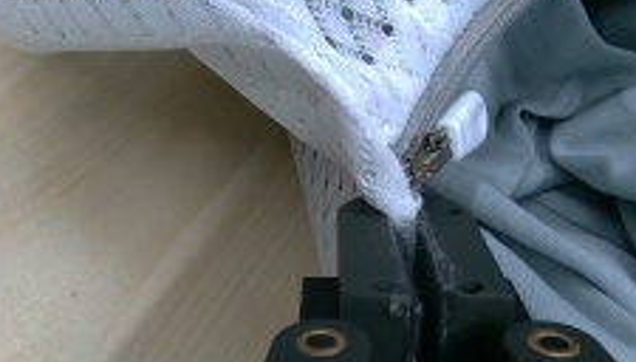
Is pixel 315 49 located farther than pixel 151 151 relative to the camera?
No

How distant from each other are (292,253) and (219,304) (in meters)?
0.023

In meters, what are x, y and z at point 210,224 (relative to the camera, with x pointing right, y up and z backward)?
(-0.027, -0.011, -0.157)

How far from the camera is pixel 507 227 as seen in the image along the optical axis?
6.22 inches

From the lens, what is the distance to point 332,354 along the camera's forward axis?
65mm

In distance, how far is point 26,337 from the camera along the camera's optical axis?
0.136m

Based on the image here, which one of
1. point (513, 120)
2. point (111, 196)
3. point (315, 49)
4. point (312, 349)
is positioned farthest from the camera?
point (513, 120)

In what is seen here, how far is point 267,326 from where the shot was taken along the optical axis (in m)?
0.147

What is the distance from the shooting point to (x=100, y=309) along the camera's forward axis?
14.2 cm

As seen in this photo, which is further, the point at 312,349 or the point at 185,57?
the point at 185,57

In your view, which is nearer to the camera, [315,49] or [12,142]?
[315,49]

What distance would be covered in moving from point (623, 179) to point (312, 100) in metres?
0.109

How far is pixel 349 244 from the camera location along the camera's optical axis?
8.4cm

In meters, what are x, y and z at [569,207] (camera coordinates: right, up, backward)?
(0.072, -0.008, -0.171)

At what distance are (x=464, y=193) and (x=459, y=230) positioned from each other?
75 millimetres

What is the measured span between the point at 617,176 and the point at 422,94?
0.093 metres

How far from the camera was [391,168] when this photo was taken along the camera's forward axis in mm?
91

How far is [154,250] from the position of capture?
15.1cm

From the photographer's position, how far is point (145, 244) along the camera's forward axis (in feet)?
0.497

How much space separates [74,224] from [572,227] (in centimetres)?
13.1

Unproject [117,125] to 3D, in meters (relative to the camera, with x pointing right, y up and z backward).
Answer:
(-0.053, 0.014, -0.165)

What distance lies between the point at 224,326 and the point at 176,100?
0.065 metres

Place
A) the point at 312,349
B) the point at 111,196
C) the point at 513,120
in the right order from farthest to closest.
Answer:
the point at 513,120, the point at 111,196, the point at 312,349
